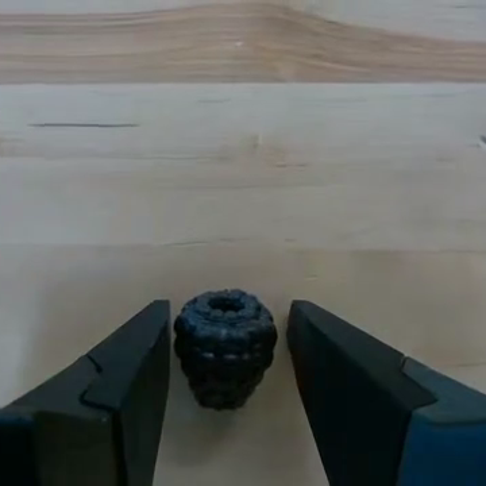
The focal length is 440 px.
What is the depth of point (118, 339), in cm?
8.2
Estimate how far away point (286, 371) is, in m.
0.111
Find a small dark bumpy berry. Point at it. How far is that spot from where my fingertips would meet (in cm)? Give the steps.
Where the fingertips would meet: at (239, 323), depth ≈ 11.0 cm
Small dark bumpy berry: at (224, 347), depth ≈ 9.2 cm
Forward = object depth − fingertip depth = 9.2 − 11.0 = -1.8 cm
Right of the fingertips ≈ -0.5 cm
Down from the fingertips ≈ 0.2 cm
Distance = √(forward² + right² + down²) = √((-1.8)² + (-0.5)² + 0.2²) = 1.9 cm
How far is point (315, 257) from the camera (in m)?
0.114
